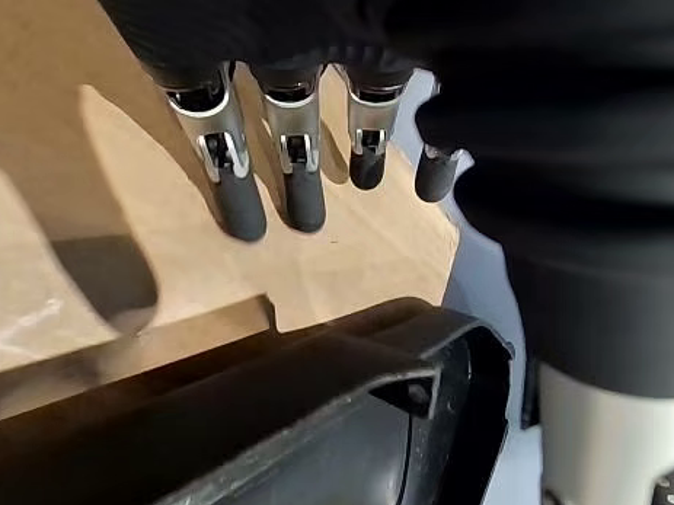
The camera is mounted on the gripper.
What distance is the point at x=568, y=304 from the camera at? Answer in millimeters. 63 mm, roughly.
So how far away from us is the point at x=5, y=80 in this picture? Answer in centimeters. 11.6 cm.
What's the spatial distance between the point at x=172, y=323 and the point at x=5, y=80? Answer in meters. They're about 0.079 m apart.
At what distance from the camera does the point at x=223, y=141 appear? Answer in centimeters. 12.6 cm, roughly.
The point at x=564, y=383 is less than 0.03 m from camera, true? No
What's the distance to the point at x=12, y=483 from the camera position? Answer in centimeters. Maybe 9.2 cm.
